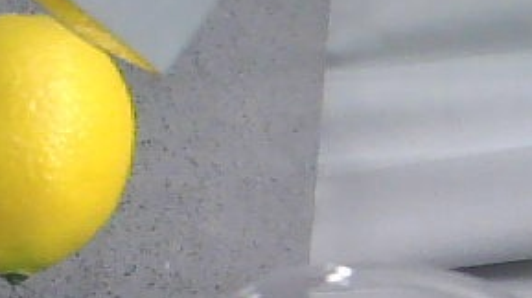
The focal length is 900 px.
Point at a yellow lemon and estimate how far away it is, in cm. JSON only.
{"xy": [34, 105], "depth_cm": 27.4}
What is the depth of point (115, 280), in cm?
43.3
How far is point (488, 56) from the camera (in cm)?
72.3
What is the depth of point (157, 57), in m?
0.136
